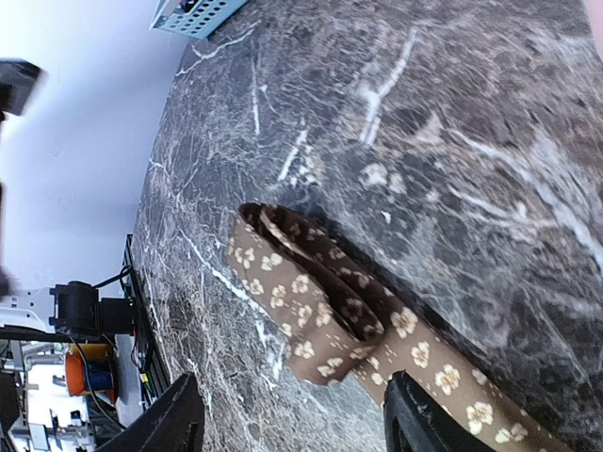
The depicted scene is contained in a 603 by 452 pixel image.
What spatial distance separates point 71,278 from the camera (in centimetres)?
61.0

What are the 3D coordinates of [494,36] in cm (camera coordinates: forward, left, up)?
(10.5, -8.8, 8.3)

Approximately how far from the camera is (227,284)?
0.848 feet

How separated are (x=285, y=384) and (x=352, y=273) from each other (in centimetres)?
9.4

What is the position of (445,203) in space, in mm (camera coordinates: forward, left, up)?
(123, -63, 10)

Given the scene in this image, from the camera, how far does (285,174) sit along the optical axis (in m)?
0.212

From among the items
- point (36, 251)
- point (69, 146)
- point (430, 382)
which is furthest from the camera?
point (36, 251)

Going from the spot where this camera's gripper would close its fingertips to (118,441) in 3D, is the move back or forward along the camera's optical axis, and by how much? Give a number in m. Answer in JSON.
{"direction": "back", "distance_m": 0.039}

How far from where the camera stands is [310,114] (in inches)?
7.81

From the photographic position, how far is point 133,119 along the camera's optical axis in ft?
1.766

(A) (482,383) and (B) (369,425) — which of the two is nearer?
(A) (482,383)

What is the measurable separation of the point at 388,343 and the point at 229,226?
0.174 metres

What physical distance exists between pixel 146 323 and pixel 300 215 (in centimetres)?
38.4

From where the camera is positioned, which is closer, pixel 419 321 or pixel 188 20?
pixel 419 321

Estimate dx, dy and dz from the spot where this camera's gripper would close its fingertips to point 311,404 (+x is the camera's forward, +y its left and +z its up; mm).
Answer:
(75, -11, -52)

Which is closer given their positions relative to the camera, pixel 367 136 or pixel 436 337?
pixel 436 337

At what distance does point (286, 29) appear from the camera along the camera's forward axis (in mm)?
233

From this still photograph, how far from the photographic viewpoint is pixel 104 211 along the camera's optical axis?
0.590 meters

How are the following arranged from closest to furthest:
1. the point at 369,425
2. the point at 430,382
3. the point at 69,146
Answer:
the point at 430,382
the point at 369,425
the point at 69,146

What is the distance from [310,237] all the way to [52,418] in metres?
3.543

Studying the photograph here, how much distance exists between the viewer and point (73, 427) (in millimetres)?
2191

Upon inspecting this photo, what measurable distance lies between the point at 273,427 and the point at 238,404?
47mm

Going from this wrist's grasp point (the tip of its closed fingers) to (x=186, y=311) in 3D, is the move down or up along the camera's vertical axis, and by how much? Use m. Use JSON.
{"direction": "down", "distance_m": 0.039}

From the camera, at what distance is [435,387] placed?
10.8 cm

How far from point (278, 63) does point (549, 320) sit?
0.245 meters

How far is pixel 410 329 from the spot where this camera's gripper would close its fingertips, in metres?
0.056

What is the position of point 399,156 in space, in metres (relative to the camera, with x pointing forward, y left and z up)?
(0.144, -0.050, 0.033)
